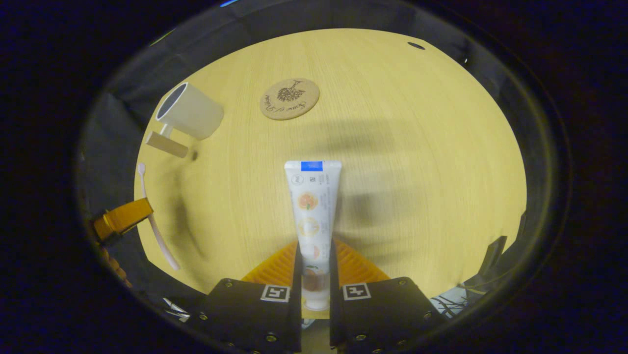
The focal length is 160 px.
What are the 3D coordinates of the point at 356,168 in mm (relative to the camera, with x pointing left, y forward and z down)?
(-46, 170, -16)

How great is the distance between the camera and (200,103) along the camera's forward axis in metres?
0.17

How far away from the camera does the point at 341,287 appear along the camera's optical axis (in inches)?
2.70

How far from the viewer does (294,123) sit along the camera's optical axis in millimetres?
195

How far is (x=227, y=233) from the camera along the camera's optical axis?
0.605 ft

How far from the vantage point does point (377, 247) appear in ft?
0.49

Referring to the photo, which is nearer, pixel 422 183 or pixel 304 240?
pixel 304 240

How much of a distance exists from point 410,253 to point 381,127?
17.8 cm

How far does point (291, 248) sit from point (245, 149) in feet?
0.53

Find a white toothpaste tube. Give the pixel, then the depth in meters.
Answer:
(311, 196), 0.107 meters

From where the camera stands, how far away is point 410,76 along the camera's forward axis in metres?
0.18

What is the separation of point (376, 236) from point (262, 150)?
182 millimetres

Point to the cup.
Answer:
[189, 110]

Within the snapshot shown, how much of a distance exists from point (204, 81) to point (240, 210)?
0.46m

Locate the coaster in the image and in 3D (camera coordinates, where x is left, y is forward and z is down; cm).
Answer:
(289,92), at (3.9, 20.6, -15.6)

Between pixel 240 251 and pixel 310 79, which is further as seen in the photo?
pixel 310 79

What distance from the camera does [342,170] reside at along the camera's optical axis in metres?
0.17

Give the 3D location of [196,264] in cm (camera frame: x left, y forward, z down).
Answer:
(22.2, 18.8, 17.6)

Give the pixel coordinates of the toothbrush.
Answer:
[152, 221]

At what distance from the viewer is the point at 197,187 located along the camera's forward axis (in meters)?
0.21

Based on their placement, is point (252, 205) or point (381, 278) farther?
point (252, 205)
